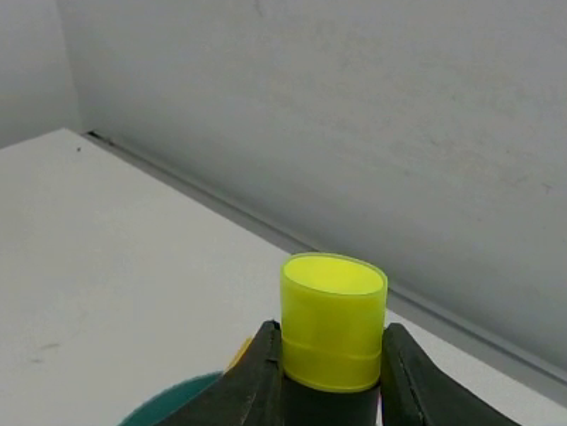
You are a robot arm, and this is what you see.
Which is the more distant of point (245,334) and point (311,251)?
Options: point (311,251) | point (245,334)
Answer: point (311,251)
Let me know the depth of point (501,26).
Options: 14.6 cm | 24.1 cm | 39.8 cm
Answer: 39.8 cm
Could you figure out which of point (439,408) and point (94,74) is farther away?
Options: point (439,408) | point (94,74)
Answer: point (94,74)
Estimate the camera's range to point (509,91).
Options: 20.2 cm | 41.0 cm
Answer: 41.0 cm
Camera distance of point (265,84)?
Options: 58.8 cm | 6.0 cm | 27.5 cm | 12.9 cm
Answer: 58.8 cm
